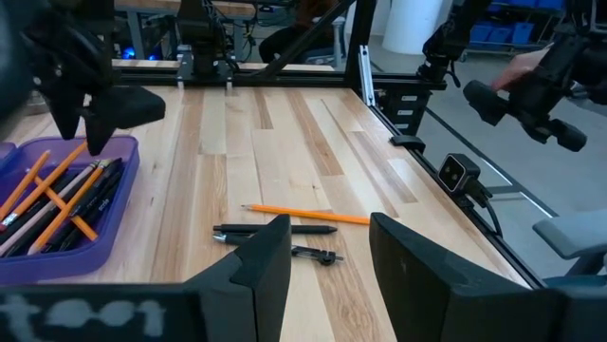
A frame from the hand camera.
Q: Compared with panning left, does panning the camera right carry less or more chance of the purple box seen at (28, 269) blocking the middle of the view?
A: Less.
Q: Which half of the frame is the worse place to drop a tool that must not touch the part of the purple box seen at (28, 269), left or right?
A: Left.
